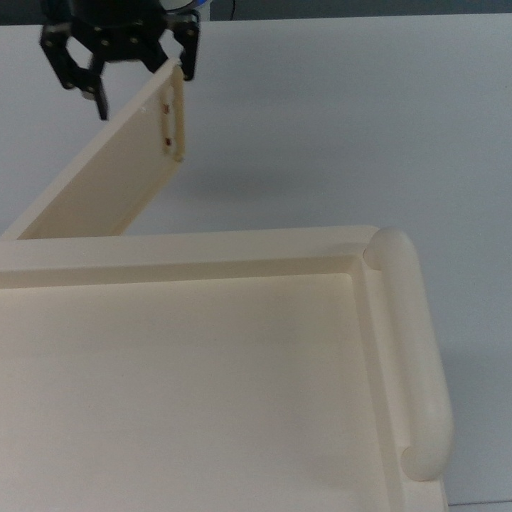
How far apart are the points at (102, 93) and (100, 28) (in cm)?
8.4
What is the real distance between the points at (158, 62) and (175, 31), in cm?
3.2
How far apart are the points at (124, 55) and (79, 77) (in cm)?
5.3
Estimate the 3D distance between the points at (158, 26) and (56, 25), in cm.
9.1
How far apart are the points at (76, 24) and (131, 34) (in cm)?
4.8
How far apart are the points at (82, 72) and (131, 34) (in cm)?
7.7
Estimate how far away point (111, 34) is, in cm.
55.5
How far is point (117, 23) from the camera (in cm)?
51.8
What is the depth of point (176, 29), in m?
0.562
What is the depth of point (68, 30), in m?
0.558
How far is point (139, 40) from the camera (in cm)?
55.3
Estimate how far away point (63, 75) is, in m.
0.587
